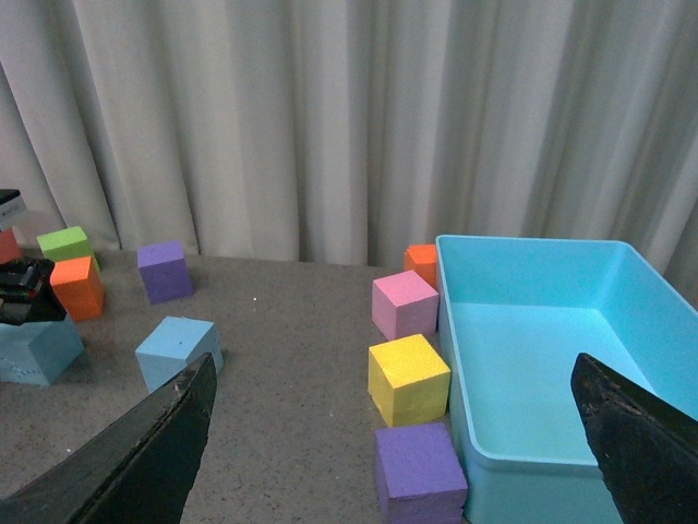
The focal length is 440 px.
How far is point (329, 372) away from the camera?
48.9cm

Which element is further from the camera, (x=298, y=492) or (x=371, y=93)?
(x=371, y=93)

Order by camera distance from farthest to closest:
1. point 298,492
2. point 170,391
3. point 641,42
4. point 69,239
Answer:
point 69,239 → point 641,42 → point 298,492 → point 170,391

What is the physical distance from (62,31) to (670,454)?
76.0 cm

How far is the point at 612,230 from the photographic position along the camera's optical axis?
0.668 m

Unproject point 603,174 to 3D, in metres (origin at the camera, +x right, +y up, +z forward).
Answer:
(0.366, 0.134, 0.620)

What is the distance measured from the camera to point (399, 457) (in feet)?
1.089

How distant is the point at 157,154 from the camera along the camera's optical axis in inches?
24.58

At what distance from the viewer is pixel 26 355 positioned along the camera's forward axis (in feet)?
1.472

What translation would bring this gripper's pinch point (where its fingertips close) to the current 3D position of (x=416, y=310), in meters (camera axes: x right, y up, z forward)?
(0.070, -0.028, 0.407)

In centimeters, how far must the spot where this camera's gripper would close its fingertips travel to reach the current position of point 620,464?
5.1

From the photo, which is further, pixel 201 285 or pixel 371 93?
pixel 201 285

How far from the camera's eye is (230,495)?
36.6cm

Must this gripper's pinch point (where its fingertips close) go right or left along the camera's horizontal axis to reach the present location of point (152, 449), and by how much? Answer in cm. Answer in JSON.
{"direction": "left", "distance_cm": 4.1}

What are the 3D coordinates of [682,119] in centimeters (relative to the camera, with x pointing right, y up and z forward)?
(47.0, 20.9, 60.8)

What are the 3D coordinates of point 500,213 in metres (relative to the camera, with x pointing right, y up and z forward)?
(0.229, 0.082, 0.659)

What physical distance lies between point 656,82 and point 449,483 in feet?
1.861

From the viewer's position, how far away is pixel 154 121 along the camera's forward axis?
0.599 m

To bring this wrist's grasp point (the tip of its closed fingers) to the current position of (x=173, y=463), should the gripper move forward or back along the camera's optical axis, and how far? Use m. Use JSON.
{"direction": "back", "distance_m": 0.020}

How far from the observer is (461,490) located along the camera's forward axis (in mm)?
309

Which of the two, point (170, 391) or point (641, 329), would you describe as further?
point (641, 329)

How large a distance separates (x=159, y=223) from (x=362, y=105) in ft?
1.215

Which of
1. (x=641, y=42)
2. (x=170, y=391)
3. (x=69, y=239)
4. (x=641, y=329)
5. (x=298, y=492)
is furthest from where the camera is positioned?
(x=69, y=239)

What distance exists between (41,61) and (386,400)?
621 millimetres

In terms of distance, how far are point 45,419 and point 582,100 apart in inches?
30.26

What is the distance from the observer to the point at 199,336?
44.2cm

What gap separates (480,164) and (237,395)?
0.481 meters
